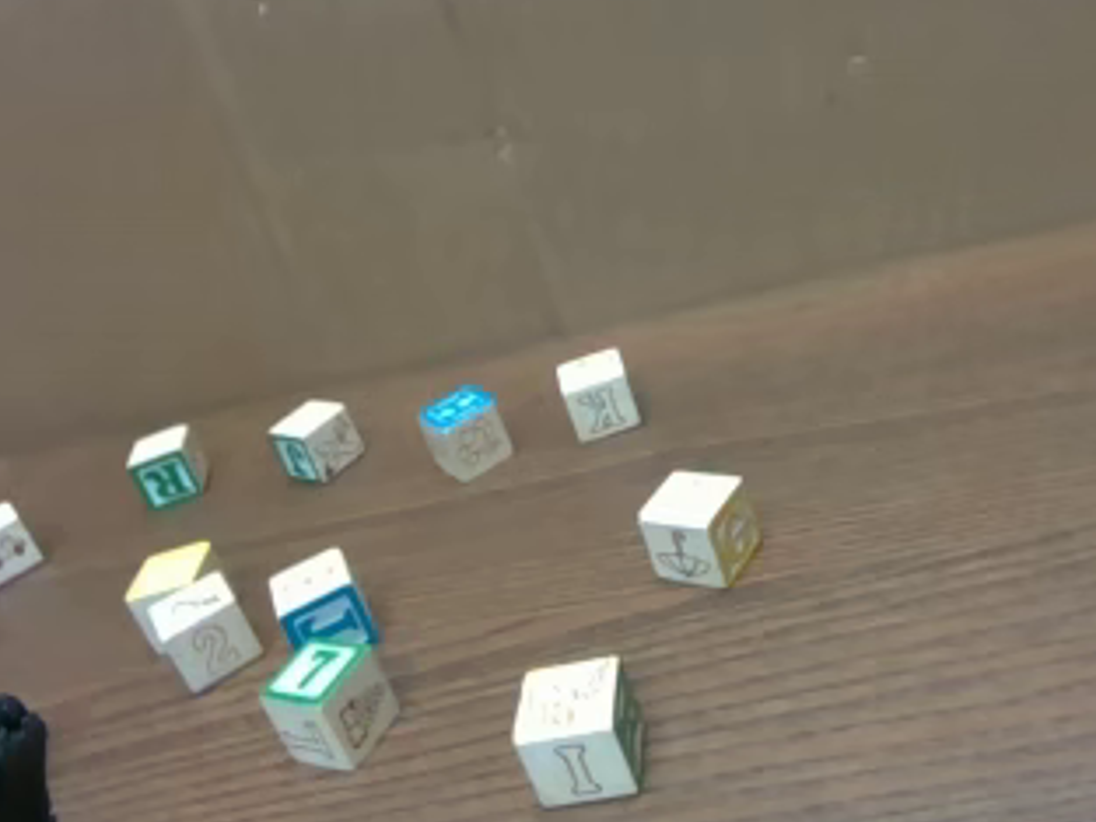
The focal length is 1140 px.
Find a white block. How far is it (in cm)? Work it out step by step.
Pixel: (576, 729)
Endpoints: (568, 667), (590, 798)
Span in the image = √((590 - 568)² + (798 - 667)²) = 133 px
True span ≈ 3.8 cm
Distance from the camera = focal length × true span / span in the image = 1140 × 3.8 / 133 = 32.6 cm
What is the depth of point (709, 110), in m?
0.600
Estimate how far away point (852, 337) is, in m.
0.557
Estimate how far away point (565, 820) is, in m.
0.336
